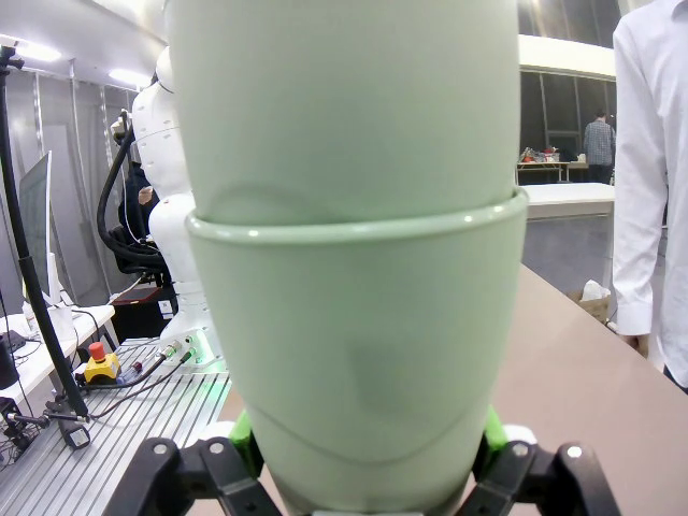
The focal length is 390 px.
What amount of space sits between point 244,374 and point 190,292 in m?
0.83

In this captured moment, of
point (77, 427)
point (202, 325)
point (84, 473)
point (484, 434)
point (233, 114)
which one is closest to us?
point (233, 114)

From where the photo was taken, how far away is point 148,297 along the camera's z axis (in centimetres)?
222.5

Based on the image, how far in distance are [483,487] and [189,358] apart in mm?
873

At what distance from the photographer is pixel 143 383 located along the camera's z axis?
80.3 cm

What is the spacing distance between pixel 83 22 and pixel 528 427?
3.84m

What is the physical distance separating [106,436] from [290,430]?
766 millimetres

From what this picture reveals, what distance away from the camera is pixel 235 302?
0.218 feet

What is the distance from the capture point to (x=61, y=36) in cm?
233.3

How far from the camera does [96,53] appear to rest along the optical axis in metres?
3.01

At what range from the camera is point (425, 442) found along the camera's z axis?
0.07m

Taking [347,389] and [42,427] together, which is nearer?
[347,389]

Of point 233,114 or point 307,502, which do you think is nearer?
point 233,114

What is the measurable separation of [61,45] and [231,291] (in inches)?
161.88

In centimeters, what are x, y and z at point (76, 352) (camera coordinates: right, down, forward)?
(-69.1, 21.9, 82.4)

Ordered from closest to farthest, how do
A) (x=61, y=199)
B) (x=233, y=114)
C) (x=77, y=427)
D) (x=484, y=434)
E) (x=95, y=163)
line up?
1. (x=233, y=114)
2. (x=484, y=434)
3. (x=77, y=427)
4. (x=61, y=199)
5. (x=95, y=163)

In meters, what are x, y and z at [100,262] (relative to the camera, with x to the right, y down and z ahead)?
(-2.779, -0.049, 3.839)

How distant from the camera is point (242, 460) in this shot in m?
0.09

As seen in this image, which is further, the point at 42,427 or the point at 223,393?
the point at 223,393

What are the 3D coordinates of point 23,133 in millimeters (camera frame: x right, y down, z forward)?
(-2834, -1175, 2439)

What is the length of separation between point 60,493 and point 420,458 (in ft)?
2.35

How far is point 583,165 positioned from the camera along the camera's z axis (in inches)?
217.42

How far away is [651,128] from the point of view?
40.1cm
